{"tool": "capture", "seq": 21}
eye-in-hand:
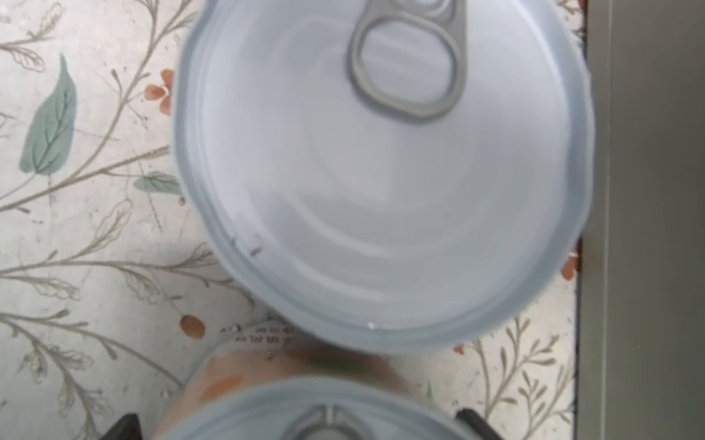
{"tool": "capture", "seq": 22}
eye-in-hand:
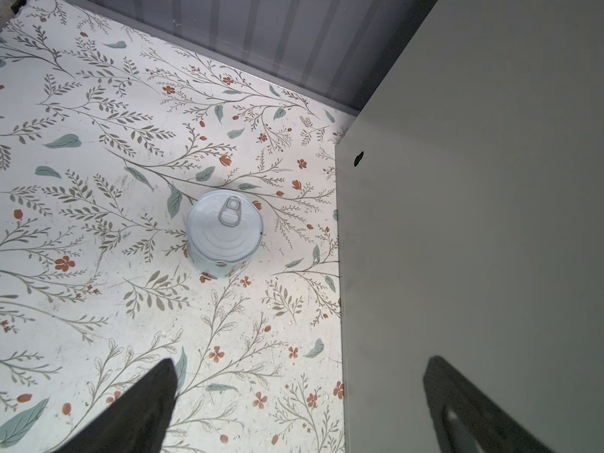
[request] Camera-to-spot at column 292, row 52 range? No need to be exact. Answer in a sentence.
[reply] The spot at column 292, row 52 sits about 45 cm away.
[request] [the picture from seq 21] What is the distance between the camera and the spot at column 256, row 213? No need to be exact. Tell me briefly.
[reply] Around 6 cm.
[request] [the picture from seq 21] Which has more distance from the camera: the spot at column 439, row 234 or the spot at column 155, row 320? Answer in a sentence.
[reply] It would be the spot at column 155, row 320.
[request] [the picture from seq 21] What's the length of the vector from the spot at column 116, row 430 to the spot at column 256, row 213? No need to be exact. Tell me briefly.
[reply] 6 cm or so.
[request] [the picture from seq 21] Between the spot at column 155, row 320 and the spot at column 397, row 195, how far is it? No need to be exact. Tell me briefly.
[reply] Best guess: 8 cm.
